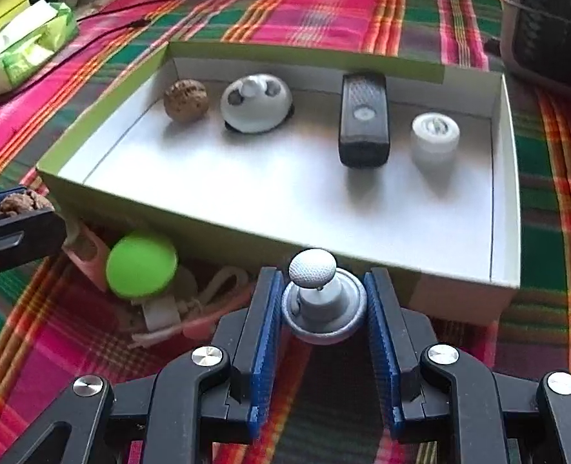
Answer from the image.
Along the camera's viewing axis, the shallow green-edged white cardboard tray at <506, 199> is 159 millimetres out.
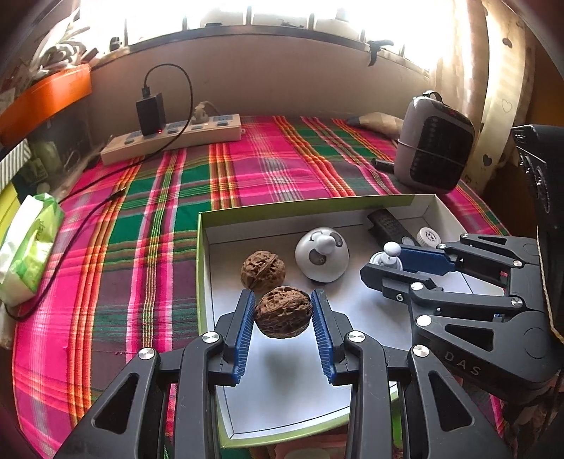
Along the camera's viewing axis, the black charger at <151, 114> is 258 millimetres out.
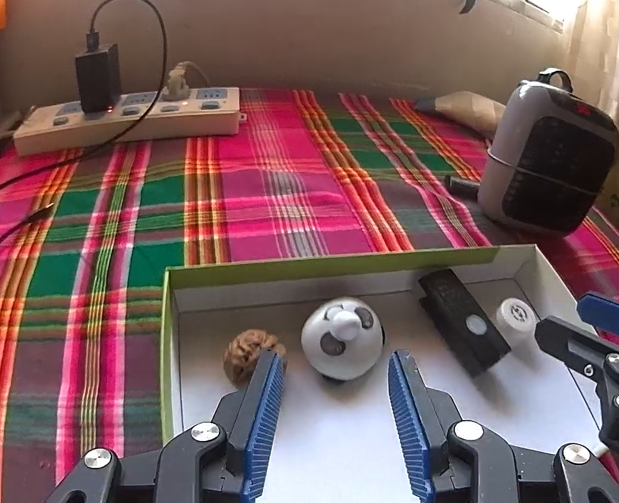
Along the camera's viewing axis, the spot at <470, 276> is 231 millimetres out.
